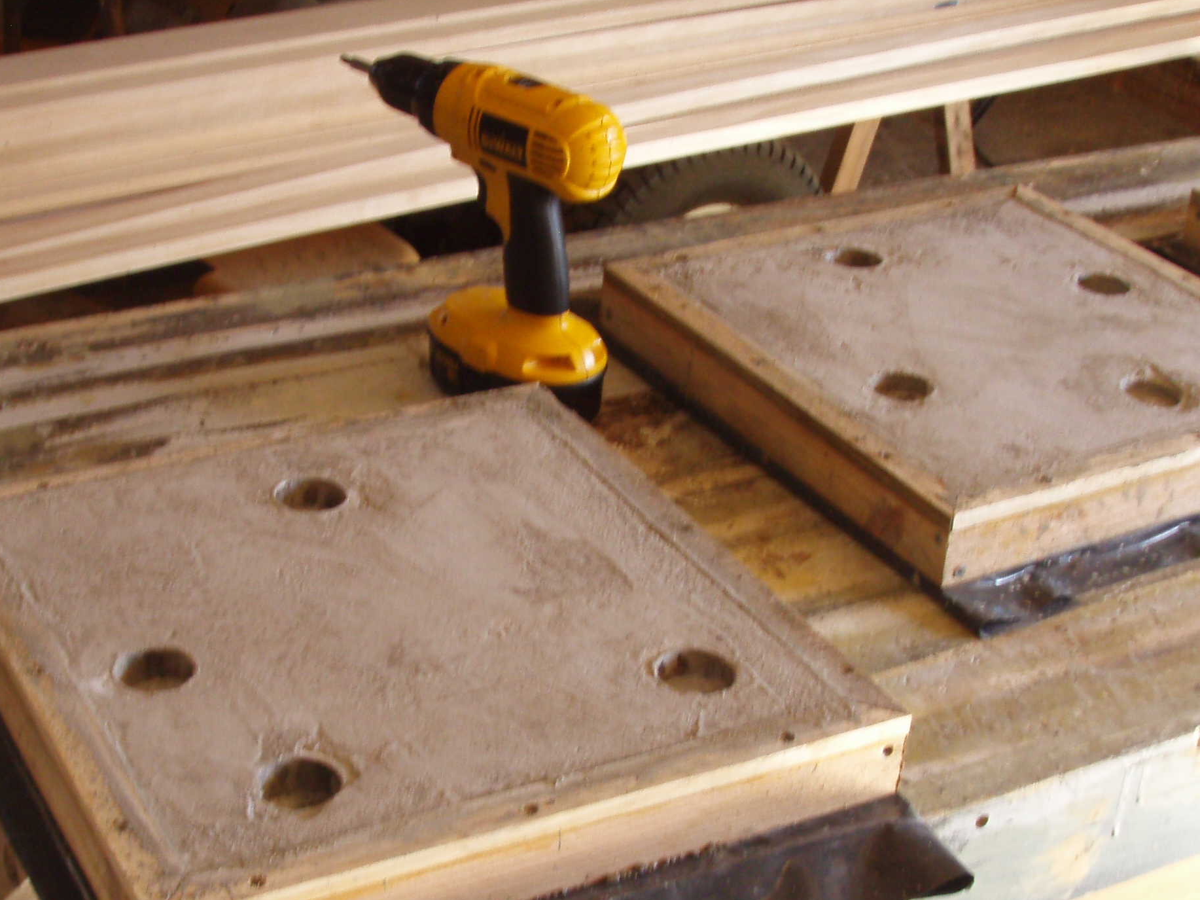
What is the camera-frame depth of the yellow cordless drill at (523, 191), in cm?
125.9
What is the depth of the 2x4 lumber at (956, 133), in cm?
277.0
